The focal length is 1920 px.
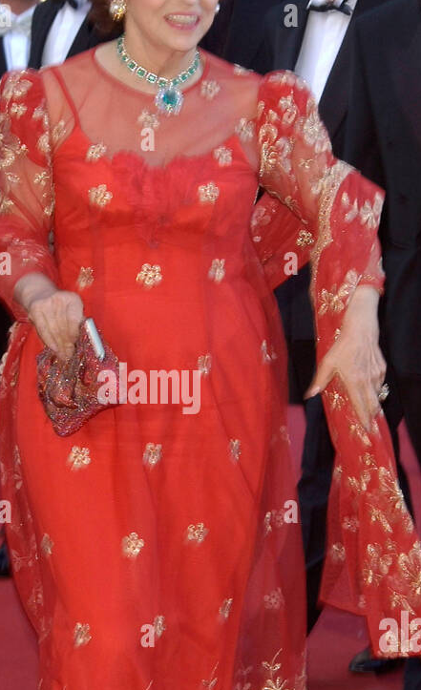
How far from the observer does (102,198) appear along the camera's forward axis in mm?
3149

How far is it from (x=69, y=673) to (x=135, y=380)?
491 millimetres

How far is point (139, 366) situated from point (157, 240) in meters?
0.21

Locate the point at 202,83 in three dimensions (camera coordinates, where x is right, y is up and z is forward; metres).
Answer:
(-0.01, 0.44, 3.28)

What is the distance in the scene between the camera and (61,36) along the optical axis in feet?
18.5

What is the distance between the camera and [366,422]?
3.09 m

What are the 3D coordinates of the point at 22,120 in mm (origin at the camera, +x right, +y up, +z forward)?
(-314, 374, 3210)

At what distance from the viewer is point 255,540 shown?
10.9ft

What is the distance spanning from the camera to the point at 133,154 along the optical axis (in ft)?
10.4

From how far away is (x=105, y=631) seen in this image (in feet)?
10.1

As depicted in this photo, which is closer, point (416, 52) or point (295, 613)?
point (295, 613)

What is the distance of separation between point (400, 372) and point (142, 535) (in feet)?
4.98

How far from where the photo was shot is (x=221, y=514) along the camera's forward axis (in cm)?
324

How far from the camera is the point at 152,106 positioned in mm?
3239

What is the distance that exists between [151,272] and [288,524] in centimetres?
56

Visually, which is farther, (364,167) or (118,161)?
(364,167)

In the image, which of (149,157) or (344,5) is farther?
(344,5)

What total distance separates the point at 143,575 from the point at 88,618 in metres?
0.12

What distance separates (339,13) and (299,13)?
0.11 m

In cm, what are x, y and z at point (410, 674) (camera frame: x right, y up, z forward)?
(45, -74, 428)

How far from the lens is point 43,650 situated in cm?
322
